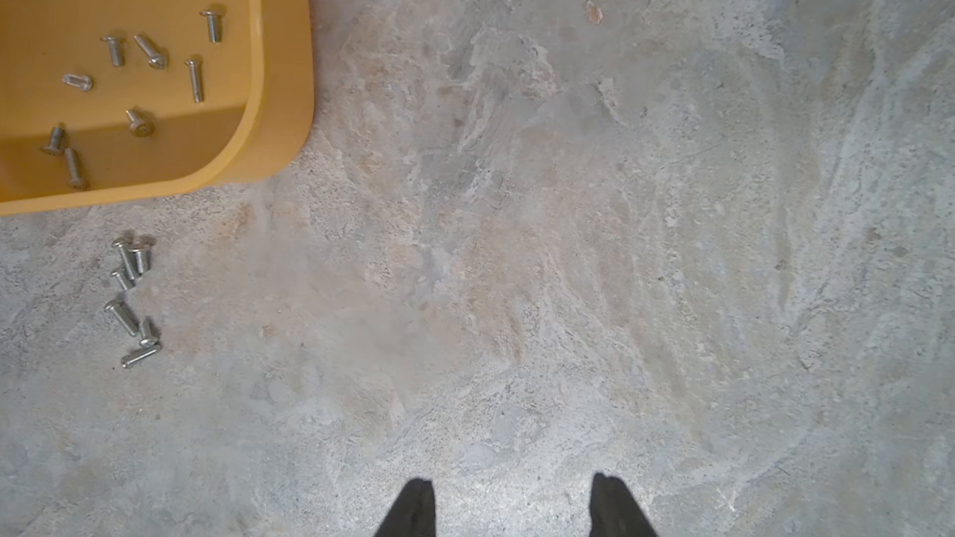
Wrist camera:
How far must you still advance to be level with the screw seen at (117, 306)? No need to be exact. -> 18 centimeters.
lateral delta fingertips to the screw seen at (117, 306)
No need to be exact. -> 24 centimeters to the left.
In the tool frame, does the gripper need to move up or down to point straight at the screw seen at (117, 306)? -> Down.
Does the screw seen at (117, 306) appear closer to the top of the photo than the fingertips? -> Yes.
